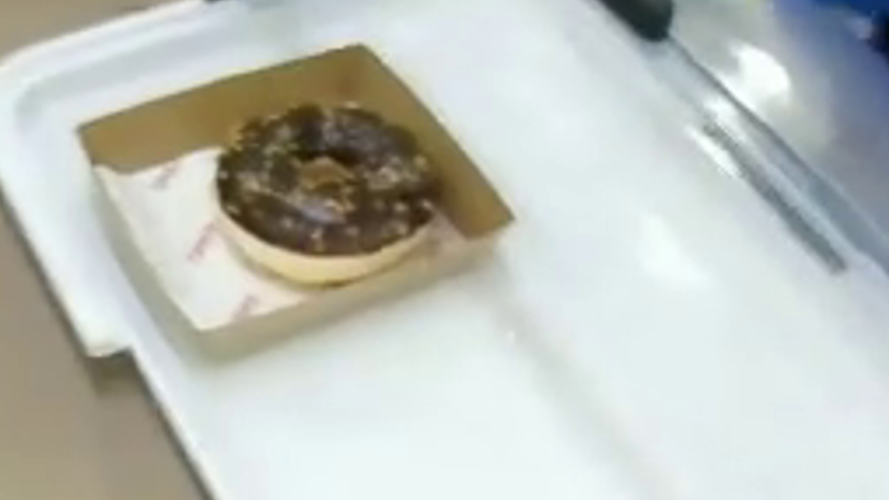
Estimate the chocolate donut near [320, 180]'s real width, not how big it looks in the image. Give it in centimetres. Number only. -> 9.0
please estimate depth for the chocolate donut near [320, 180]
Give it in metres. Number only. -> 0.508
